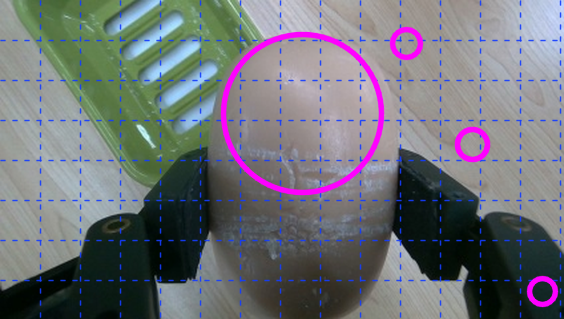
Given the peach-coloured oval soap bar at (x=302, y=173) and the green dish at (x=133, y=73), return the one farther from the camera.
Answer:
the green dish
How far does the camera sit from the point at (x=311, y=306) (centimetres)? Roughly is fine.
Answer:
8 cm
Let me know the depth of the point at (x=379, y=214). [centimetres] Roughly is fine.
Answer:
8 cm
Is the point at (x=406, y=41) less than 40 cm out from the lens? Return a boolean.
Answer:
true
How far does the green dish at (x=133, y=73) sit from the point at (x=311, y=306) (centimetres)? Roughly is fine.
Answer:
15 cm
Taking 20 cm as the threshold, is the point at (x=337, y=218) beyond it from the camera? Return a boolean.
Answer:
false
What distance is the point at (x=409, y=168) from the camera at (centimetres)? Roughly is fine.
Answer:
8 cm
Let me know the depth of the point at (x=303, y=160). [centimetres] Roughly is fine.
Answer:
7 cm
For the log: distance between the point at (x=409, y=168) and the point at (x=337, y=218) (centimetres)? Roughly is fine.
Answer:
3 cm
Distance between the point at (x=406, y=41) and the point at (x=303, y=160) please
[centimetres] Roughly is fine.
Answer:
14 cm
